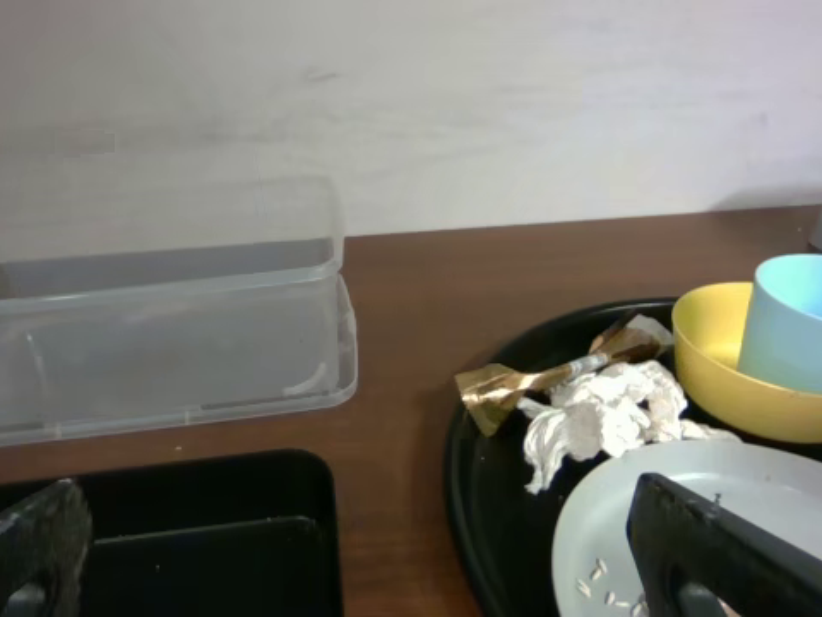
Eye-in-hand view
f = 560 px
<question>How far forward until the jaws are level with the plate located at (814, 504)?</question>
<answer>About 13.1 cm</answer>
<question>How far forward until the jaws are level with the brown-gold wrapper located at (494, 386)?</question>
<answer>About 20.6 cm</answer>
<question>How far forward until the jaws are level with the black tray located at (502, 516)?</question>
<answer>About 14.0 cm</answer>
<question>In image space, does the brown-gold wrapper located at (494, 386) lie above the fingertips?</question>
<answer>Yes</answer>
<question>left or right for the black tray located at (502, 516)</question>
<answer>Right</answer>
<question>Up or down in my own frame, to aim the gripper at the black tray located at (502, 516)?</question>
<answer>Down</answer>
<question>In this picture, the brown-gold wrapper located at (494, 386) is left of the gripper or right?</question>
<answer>Right</answer>
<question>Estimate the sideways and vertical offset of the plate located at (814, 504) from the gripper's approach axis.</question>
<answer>Right 22.2 cm and down 13.3 cm</answer>
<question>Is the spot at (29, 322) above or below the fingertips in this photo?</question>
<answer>Above</answer>
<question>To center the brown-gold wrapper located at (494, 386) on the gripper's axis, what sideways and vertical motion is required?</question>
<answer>Right 7.7 cm and down 11.3 cm</answer>
